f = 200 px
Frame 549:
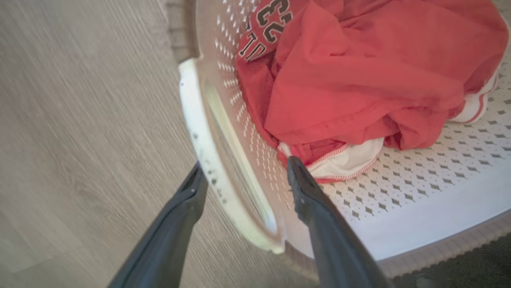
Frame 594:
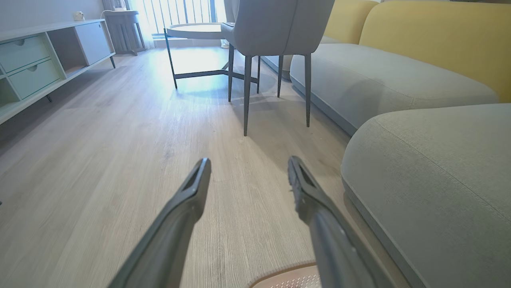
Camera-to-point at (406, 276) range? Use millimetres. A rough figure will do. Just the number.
461

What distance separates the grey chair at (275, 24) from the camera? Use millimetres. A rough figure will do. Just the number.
819

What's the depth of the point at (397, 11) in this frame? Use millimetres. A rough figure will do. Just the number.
1373

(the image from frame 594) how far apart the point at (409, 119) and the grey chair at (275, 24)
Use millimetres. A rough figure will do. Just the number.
619

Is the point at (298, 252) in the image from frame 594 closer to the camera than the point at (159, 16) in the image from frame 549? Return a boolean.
false

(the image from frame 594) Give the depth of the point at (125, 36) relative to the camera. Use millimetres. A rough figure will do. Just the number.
2718

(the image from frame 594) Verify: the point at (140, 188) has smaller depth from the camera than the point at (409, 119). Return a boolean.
false

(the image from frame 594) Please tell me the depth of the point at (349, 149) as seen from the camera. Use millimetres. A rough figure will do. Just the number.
631

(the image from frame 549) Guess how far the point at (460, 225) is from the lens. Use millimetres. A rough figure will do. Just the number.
131

